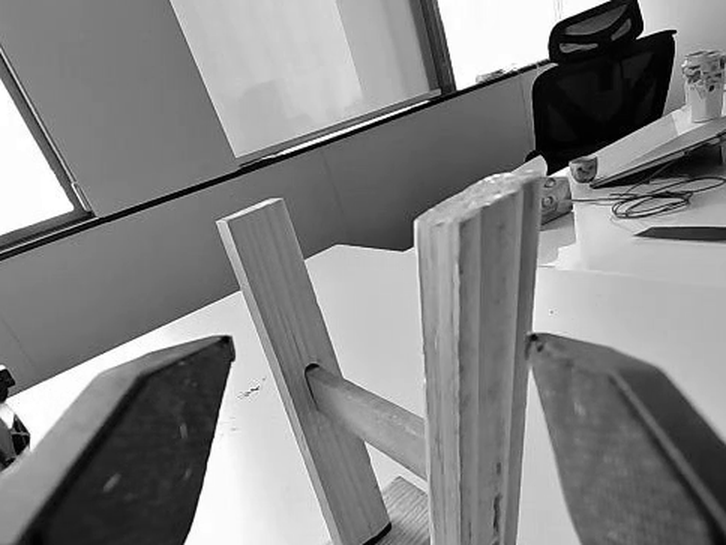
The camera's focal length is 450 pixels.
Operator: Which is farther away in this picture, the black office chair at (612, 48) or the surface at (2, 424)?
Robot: black office chair at (612, 48)
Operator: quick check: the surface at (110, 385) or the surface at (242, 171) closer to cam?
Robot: surface at (110, 385)
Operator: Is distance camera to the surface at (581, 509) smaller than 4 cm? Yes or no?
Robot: no
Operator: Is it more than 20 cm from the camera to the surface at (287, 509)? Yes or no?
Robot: yes
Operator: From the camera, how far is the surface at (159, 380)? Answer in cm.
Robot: 7
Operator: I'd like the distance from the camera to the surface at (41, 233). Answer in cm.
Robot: 137
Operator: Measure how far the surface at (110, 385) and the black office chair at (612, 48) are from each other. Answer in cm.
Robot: 189
